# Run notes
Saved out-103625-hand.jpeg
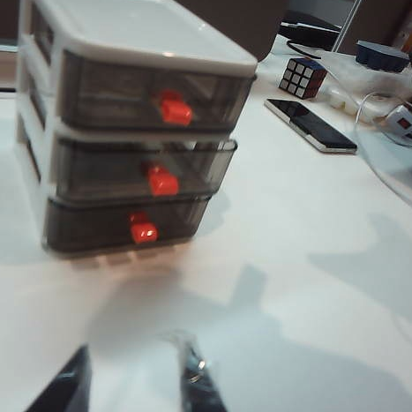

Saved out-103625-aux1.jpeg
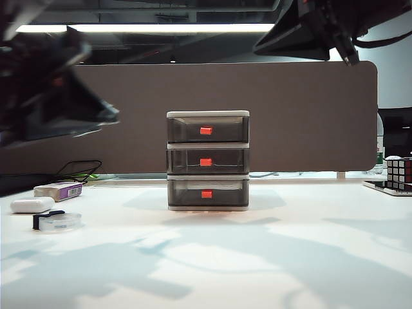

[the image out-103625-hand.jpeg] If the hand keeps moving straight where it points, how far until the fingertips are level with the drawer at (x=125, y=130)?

17.8 centimeters

